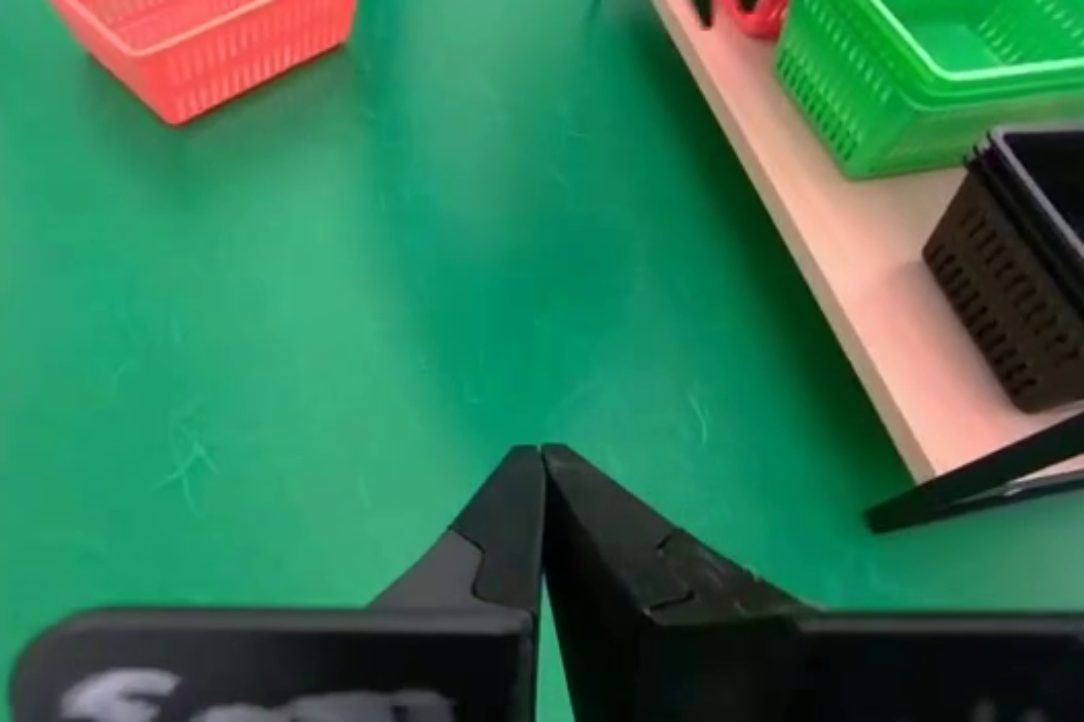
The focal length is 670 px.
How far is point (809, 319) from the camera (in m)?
0.34
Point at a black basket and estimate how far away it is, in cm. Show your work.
Pixel: (1025, 256)
Opposite edges: (1025, 130), (1025, 410)
Size in pixels = 410 - 130 = 280 px
Actual size ≈ 11.0 cm
Depth = focal length · actual size / size in pixels = 670 · 11.0 / 280 = 26.3 cm
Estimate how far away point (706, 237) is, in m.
0.36
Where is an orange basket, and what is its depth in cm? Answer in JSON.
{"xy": [192, 40], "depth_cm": 32.5}
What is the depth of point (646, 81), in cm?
42.6
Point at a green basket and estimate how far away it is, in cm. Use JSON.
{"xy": [914, 64], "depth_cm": 27.6}
